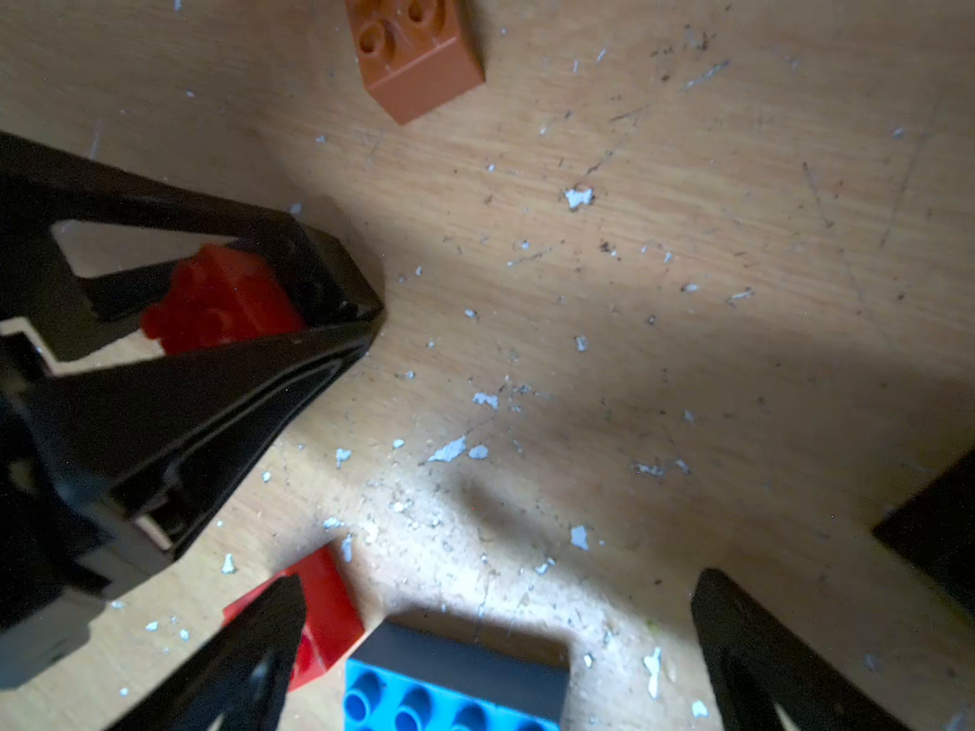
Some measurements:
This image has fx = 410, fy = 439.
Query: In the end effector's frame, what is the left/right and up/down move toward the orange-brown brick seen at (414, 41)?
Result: Move the gripper 0.9 in left and 4.4 in up.
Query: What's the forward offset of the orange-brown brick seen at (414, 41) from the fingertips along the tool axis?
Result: Approx. 3.0 in.
